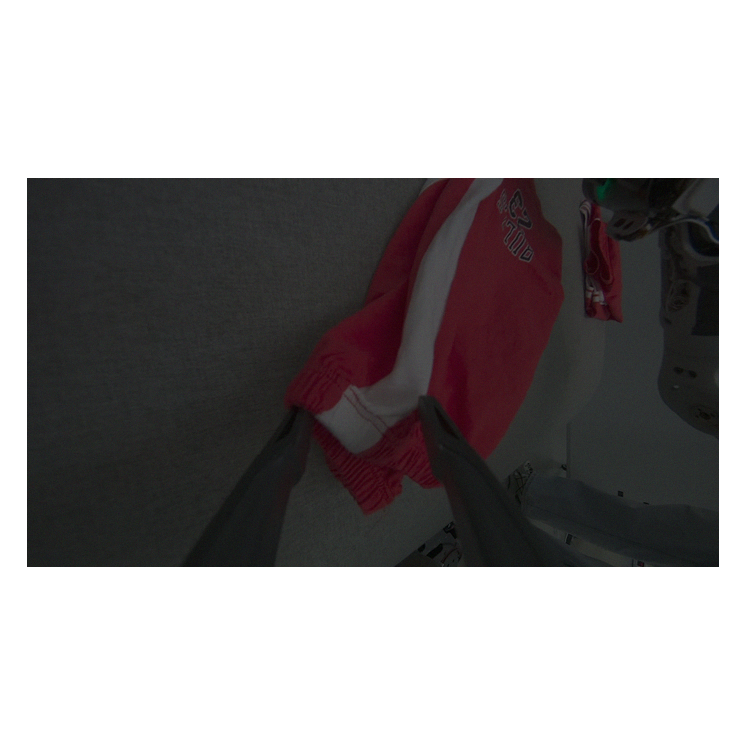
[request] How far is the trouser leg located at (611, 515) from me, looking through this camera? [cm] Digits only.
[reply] 91.8
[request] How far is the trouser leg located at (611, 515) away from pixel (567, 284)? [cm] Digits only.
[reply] 102.1
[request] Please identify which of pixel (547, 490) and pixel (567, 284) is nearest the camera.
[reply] pixel (567, 284)
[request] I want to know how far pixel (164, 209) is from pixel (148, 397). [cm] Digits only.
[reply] 7.5
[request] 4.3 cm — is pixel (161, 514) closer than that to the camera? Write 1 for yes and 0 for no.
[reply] 0
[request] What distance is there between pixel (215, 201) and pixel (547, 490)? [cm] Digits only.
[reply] 143.9
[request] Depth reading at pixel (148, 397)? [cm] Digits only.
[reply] 10.0
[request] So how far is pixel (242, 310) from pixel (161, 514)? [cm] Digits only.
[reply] 9.2
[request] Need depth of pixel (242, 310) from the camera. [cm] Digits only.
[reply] 11.8
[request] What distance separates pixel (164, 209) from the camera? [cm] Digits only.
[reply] 10.0
